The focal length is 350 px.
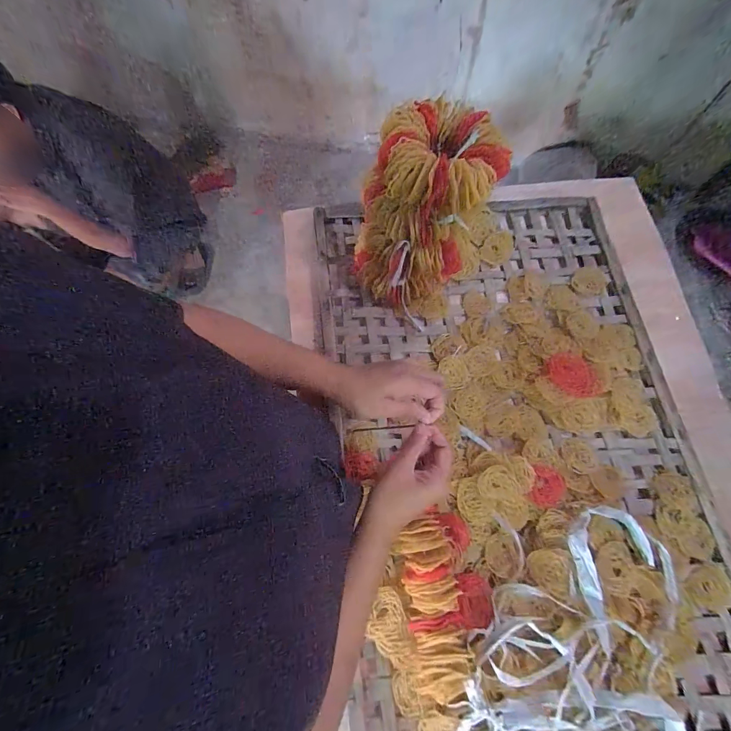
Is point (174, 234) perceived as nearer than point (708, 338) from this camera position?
Yes

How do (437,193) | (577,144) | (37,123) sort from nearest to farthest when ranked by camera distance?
(437,193)
(37,123)
(577,144)

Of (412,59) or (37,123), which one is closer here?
(37,123)

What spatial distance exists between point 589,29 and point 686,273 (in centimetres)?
94.8

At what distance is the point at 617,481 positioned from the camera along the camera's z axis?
56.5 centimetres

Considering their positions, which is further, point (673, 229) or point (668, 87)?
point (673, 229)

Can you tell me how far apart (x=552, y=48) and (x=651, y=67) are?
331 mm

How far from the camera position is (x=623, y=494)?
558 millimetres

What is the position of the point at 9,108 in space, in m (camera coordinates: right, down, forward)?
(-0.805, -0.580, 0.798)

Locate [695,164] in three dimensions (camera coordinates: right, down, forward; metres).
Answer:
(1.218, -0.742, 1.300)

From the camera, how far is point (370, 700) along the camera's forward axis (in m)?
0.481

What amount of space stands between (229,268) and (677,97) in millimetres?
1701

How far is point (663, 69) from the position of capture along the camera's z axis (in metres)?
1.133

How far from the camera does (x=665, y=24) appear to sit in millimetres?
1033

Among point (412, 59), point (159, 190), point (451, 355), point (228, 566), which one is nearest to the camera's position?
point (228, 566)

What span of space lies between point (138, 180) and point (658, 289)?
1348 mm

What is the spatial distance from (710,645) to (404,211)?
0.756 metres

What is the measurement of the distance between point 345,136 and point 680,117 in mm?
1249

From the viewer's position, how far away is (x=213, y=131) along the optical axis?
1.649 metres

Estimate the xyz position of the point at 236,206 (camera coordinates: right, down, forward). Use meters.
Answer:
(-0.574, -0.706, 1.565)

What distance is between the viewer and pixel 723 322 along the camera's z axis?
4.310ft

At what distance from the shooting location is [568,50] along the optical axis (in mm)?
1118

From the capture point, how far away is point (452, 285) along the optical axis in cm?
68.7
